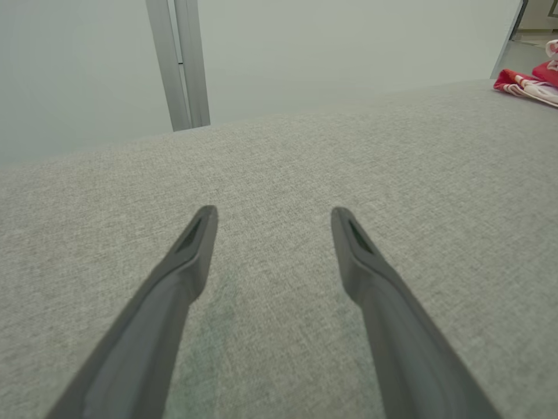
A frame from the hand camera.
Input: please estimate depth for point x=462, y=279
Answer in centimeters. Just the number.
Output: 12.6
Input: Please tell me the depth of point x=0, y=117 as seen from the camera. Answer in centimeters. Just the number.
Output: 39.6
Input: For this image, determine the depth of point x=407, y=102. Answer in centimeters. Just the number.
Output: 32.7
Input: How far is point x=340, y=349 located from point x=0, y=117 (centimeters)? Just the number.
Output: 57.5
